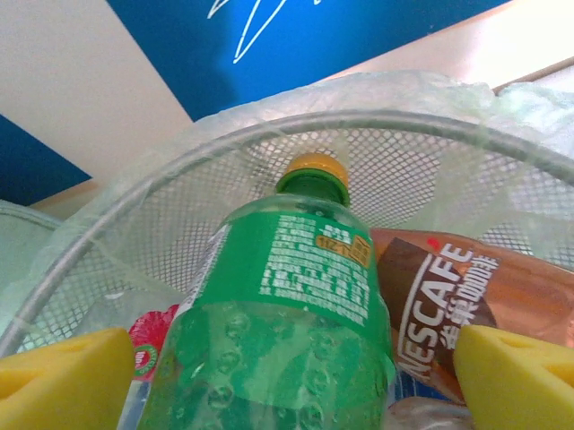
Query: To reach the brown Nescafe bottle near column 457, row 296 from the image centre, should the gripper move away from or towards the image's right edge?
Result: towards
Query: Sliding the green bottle near column 296, row 304 straight sideways in the image until it meets the brown Nescafe bottle near column 457, row 296, which direction would it travel: right or left?
Result: right
